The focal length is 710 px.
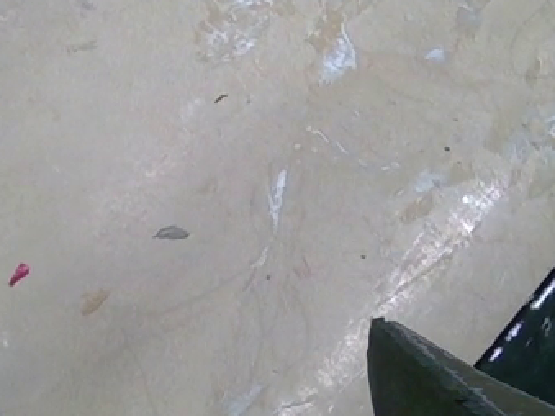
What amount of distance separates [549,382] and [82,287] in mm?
214

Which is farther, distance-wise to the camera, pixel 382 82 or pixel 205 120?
pixel 382 82

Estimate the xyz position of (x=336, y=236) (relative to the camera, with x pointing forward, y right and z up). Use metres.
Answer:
(0.321, 0.025, -0.013)

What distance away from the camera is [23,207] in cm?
29.1

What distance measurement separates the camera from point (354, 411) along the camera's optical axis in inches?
12.38

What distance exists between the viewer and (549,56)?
1.165 feet

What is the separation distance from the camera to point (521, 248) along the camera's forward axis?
0.34m

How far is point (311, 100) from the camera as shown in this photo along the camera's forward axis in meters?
0.33

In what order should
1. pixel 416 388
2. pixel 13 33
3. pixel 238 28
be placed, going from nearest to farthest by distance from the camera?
pixel 416 388
pixel 13 33
pixel 238 28

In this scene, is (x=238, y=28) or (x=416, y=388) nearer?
(x=416, y=388)

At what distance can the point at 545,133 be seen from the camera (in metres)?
0.35

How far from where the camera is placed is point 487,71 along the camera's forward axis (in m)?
0.35

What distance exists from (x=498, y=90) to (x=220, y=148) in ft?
0.45

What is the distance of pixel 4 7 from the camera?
0.30 metres

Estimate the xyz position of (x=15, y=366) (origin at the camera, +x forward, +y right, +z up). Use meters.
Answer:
(0.283, -0.110, -0.066)

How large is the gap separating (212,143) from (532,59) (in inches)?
6.37

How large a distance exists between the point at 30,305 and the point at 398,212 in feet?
0.55

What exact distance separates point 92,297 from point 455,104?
0.622 ft

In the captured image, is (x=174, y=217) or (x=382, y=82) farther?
(x=382, y=82)

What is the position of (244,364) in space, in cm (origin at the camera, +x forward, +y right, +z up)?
(30.5, -1.5, -6.8)

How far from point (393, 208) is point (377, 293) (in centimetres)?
4.0

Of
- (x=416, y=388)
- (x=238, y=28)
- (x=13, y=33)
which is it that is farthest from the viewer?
(x=238, y=28)

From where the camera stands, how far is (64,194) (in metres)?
0.30
